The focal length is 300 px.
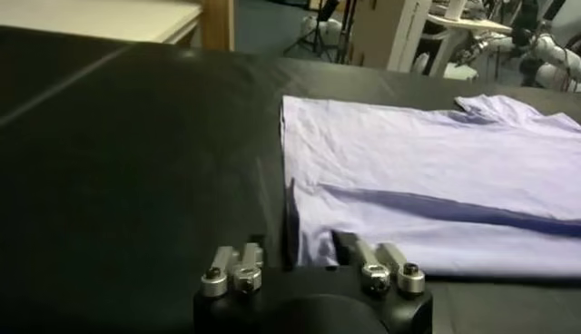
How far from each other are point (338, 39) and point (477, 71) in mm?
1652

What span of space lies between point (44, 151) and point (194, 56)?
35.2 cm

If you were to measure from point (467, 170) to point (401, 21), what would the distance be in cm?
107.5

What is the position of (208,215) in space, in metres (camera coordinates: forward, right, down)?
(0.270, -0.075, 0.043)

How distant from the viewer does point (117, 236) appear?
241 millimetres

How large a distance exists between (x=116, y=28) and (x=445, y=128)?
0.751m

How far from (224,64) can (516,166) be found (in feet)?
1.654

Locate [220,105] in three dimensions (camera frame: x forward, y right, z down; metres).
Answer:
(0.442, -0.105, -0.092)

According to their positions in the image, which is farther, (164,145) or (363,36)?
(363,36)

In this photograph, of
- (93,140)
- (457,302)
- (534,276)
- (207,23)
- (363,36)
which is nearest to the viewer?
(457,302)

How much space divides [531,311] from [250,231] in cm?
23.2

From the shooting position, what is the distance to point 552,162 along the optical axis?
1.335 ft

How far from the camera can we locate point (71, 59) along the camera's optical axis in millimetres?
513

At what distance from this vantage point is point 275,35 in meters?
3.896

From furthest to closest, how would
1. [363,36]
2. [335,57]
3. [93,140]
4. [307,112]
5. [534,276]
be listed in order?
[335,57], [363,36], [307,112], [93,140], [534,276]

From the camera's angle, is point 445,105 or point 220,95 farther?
point 445,105

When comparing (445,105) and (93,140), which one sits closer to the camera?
(93,140)

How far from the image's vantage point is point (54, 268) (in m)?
0.213

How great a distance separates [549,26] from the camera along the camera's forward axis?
1.585 meters

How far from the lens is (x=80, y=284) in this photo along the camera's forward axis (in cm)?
20.6

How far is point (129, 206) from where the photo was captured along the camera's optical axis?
268 mm

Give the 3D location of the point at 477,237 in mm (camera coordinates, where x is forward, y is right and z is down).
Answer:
(282, 178, 66)

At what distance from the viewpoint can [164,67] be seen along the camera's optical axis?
53.3cm
